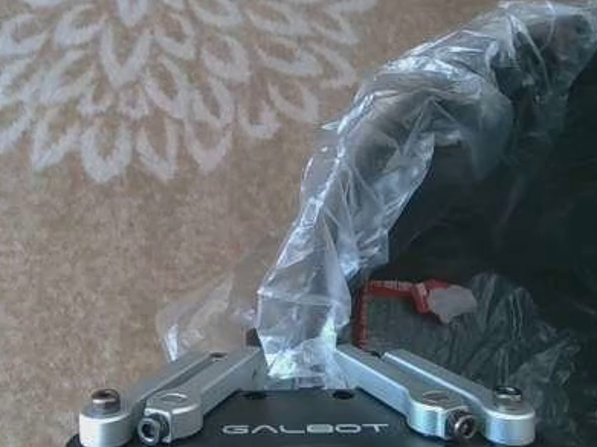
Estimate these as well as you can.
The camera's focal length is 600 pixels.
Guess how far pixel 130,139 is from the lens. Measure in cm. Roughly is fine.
48 centimeters
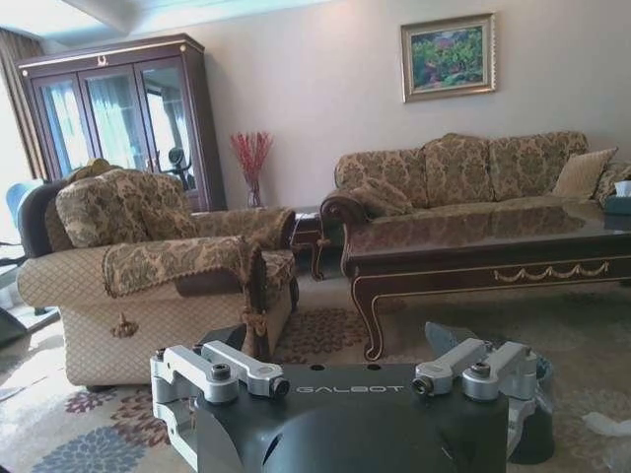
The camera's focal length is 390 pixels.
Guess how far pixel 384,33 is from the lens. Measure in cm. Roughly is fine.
337 centimeters
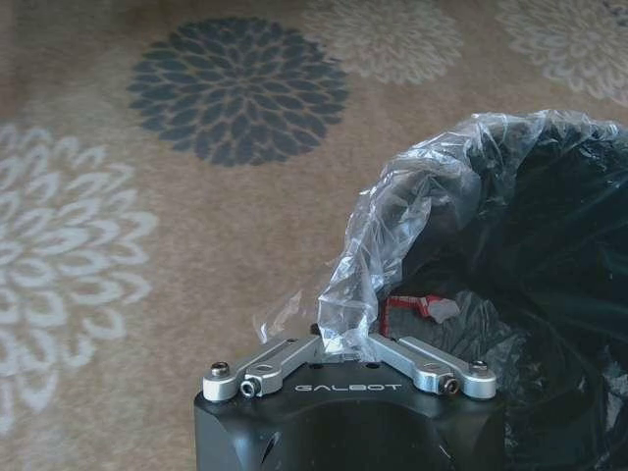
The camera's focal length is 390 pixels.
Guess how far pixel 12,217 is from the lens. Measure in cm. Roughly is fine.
51 centimeters
